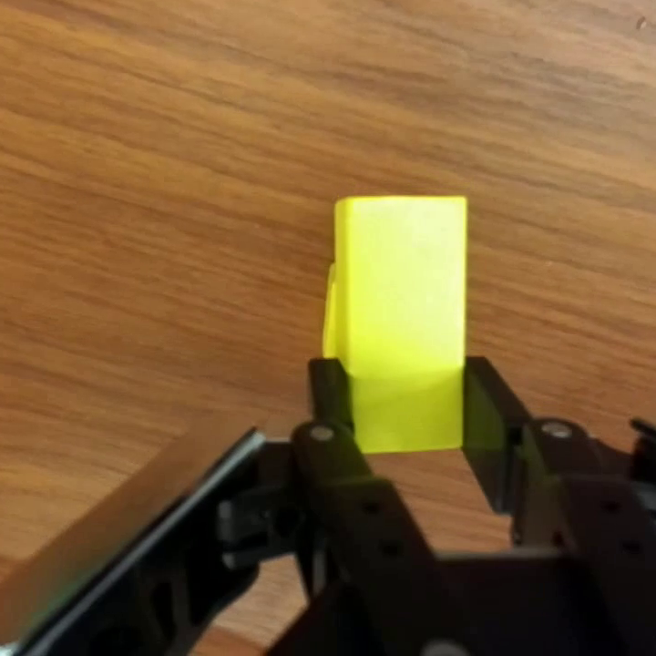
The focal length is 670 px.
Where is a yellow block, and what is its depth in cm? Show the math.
Location: (394, 317)
Edge pixels: (392, 451), (396, 197)
Apparent size = sqrt((396 - 392)^2 + (451 - 197)^2) = 254 px
Physical size: about 6.0 cm
Depth = focal length * physical size / apparent size = 670 * 6.0 / 254 = 15.8 cm
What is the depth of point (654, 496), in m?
0.116
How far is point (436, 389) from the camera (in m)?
0.158
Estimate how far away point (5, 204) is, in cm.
20.2
